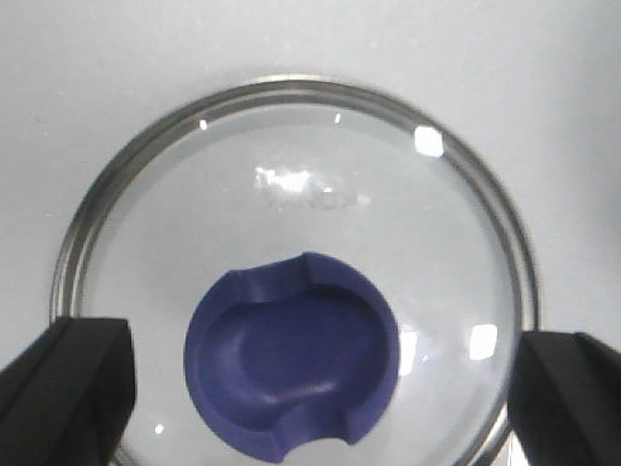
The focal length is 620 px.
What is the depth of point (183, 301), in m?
0.226
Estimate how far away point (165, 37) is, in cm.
22.1
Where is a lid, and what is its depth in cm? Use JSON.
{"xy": [298, 190], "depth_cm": 22.5}
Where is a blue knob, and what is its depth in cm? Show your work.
Location: (293, 355)
Edges: (186, 383), (398, 331)
Size in pixels = sqrt((398 - 186)^2 + (383 - 331)^2) = 218 px
True size ≈ 6.0 cm
Distance = focal length * true size / size in pixels = 620 * 6.0 / 218 = 17.1 cm
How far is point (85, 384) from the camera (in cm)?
8.7
